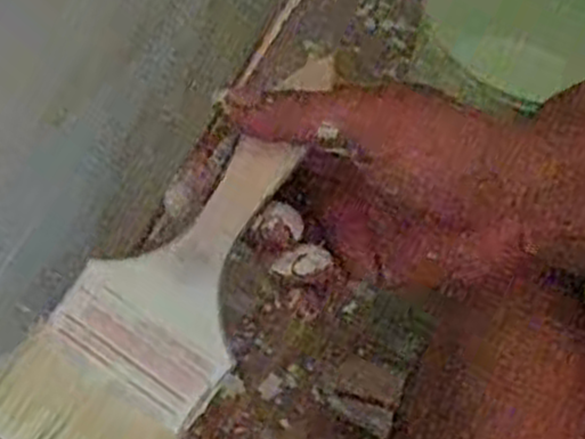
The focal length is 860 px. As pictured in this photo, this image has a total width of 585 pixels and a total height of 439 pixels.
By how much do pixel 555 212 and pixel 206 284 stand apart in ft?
0.54

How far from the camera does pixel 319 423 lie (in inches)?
23.02

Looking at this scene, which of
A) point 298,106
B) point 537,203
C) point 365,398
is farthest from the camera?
point 365,398

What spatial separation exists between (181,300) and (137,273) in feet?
0.07

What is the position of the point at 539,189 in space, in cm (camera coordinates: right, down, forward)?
(10.9, -1.3, 39.0)

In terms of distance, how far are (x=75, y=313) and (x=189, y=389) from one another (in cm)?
5.2

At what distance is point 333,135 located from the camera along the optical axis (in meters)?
0.31

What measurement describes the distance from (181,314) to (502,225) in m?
0.16

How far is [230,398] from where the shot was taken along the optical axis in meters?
0.59

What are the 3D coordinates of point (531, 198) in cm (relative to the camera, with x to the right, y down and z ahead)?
(10.7, -0.9, 39.3)

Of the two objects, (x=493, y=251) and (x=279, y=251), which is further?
(x=493, y=251)

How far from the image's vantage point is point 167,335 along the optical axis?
0.33 meters

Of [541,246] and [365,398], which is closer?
[541,246]

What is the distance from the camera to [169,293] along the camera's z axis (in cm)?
32.9

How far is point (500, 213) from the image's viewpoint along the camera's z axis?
15.85 inches

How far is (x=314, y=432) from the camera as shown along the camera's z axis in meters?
0.58

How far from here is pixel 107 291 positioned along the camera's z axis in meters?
0.33

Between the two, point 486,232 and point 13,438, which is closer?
point 13,438

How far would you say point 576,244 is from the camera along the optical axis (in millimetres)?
395

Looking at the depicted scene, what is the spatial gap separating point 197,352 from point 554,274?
17.7 cm

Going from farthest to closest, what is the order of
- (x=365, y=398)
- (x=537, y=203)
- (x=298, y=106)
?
(x=365, y=398) → (x=537, y=203) → (x=298, y=106)

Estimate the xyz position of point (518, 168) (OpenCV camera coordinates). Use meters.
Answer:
(0.100, -0.023, 0.388)

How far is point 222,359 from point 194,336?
0.01 meters
